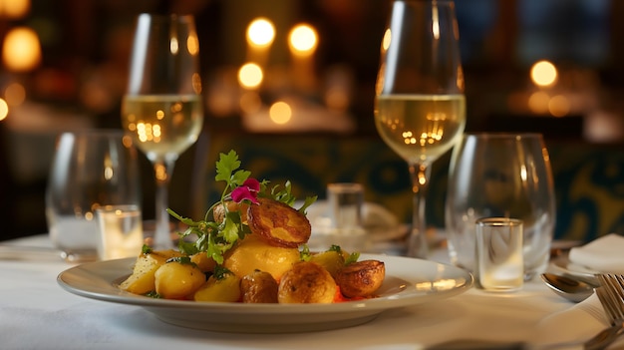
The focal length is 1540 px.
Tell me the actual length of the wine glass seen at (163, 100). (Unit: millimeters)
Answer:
210
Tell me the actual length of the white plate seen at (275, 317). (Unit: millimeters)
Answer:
252
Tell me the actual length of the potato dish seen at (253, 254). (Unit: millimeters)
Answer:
155
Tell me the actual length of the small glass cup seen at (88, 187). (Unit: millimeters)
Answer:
116
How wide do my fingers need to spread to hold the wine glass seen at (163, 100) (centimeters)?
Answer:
7.1
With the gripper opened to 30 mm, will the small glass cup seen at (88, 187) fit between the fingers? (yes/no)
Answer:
No
